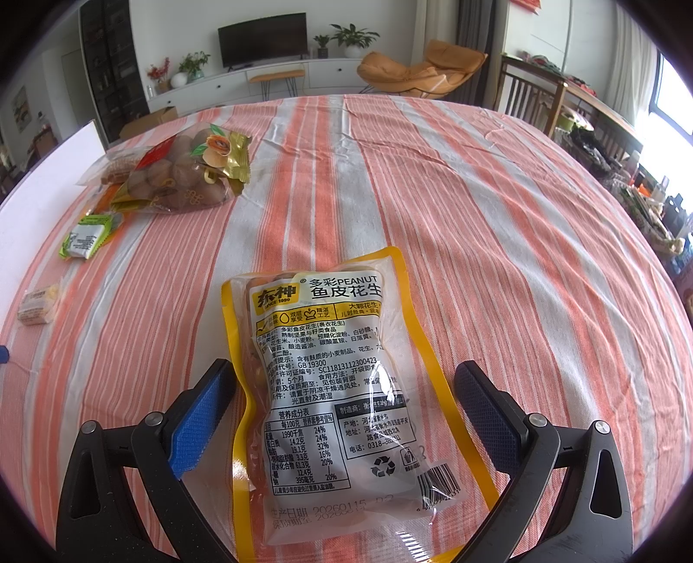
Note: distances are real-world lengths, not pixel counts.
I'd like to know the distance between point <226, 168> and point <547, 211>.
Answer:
0.277 meters
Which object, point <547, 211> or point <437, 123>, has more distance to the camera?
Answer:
Point <437, 123>
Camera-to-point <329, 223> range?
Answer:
0.170 meters
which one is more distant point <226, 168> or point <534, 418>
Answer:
Point <226, 168>
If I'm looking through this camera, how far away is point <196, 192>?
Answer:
0.169 meters
